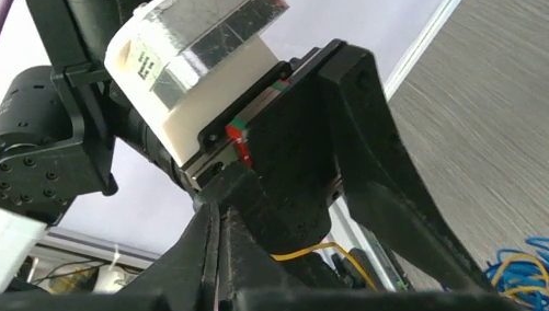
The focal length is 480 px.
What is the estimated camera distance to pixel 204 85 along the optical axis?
166mm

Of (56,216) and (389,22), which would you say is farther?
(389,22)

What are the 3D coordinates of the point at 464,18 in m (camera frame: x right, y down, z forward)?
(0.203, -0.149, 0.533)

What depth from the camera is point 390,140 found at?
0.20 m

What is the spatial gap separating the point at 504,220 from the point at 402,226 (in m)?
0.25

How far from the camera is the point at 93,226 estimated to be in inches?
27.90

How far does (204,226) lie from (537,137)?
1.242 ft

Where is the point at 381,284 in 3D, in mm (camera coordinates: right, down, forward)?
(110, 134, 504)

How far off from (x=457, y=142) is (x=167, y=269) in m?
0.44

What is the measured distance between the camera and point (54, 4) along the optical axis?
7.86 inches

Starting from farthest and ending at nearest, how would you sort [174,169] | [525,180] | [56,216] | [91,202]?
1. [91,202]
2. [525,180]
3. [56,216]
4. [174,169]

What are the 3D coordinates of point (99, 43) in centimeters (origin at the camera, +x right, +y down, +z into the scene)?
(-7.9, -5.1, 20.7)

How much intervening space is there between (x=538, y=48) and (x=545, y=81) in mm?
36

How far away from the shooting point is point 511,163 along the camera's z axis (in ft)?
1.40

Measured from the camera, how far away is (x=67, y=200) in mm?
252

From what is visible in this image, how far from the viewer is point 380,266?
51.6 cm

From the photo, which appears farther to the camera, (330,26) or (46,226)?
(330,26)

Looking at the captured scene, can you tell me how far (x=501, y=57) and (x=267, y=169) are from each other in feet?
1.23

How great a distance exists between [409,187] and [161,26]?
11.9cm

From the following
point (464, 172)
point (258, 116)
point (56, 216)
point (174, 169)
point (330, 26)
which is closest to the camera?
point (258, 116)

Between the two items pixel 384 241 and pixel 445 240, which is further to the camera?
pixel 384 241

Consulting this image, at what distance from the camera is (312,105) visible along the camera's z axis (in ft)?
0.63

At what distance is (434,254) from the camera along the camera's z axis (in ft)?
0.67
